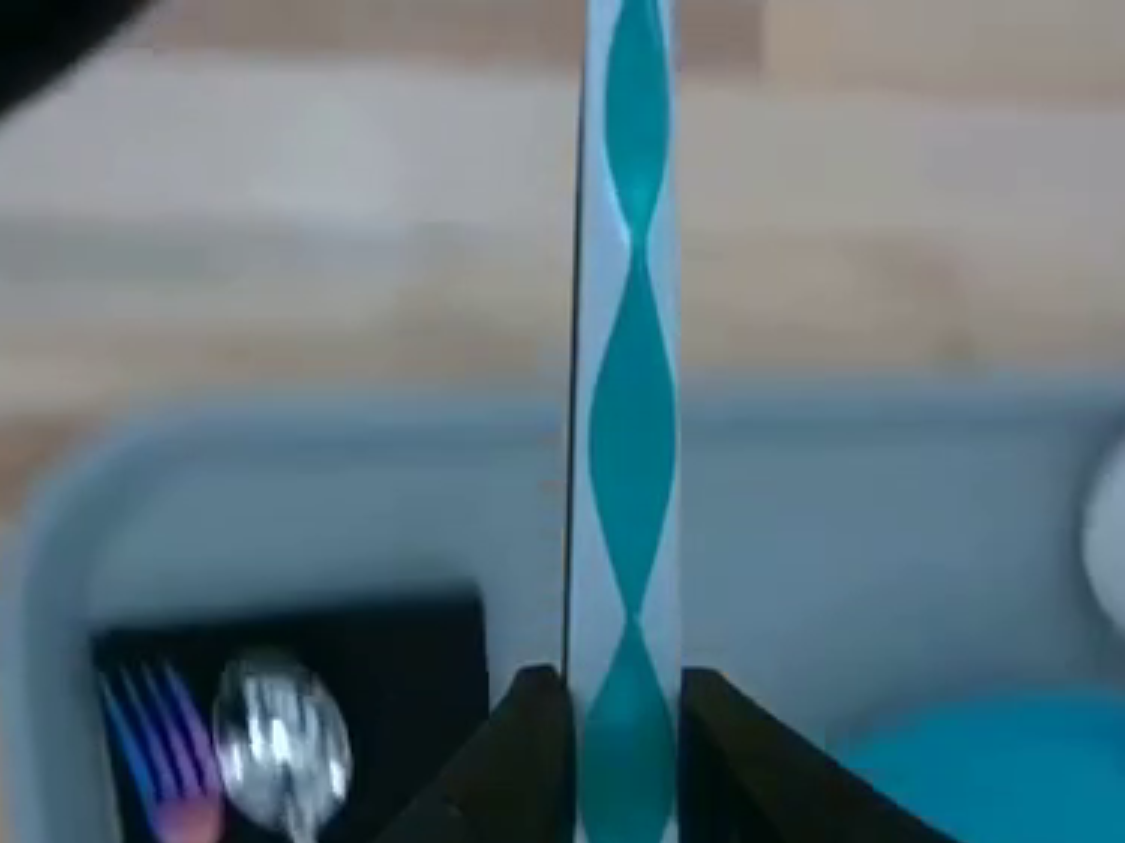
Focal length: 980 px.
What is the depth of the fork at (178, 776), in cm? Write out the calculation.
Real size ≈ 2.5 cm
Edges: (138, 792), (214, 764)
Size in the image = √((214 - 138)² + (792 - 764)²) = 81 px
Depth = focal length · real size / size in the image = 980 · 2.5 / 81 = 30.2 cm
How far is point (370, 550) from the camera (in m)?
0.310
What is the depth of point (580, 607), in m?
0.103
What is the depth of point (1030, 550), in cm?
34.1
